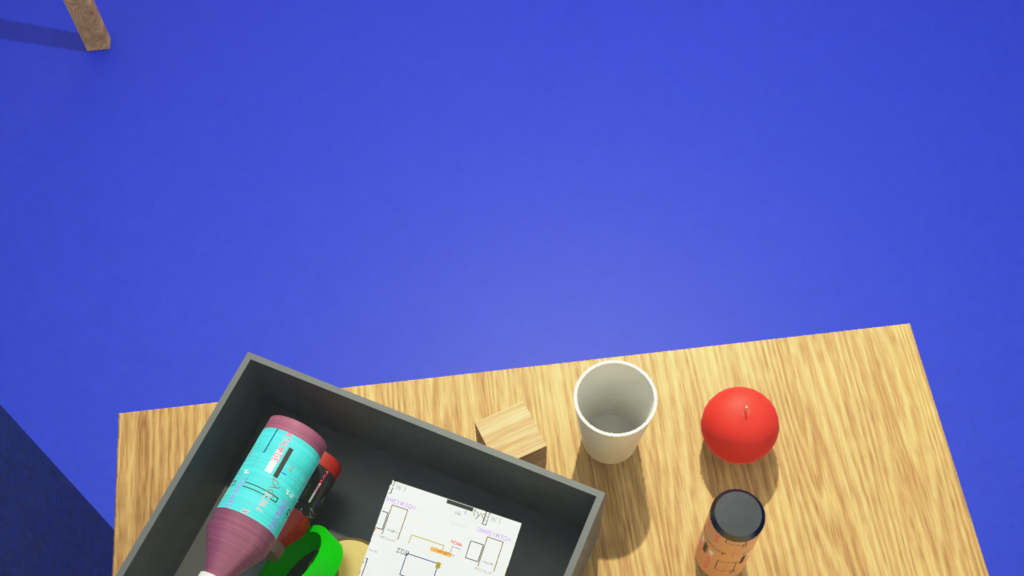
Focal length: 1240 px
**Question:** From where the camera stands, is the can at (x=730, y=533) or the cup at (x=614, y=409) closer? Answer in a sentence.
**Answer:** In this photo, of the can at (x=730, y=533) and the cup at (x=614, y=409), the one closer to the camera is the can.

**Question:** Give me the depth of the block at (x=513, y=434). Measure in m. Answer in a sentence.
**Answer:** The camera is separated from the block at (x=513, y=434) by 1.31 meters.

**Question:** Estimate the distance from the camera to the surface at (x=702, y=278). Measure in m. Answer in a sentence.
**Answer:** The surface at (x=702, y=278) has a depth from the camera of 2.44 meters.

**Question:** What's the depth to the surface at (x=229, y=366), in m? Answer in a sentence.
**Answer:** The surface at (x=229, y=366) is at a depth of 2.36 meters.

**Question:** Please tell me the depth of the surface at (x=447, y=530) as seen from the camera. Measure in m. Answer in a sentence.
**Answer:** The surface at (x=447, y=530) is at a depth of 1.20 meters.

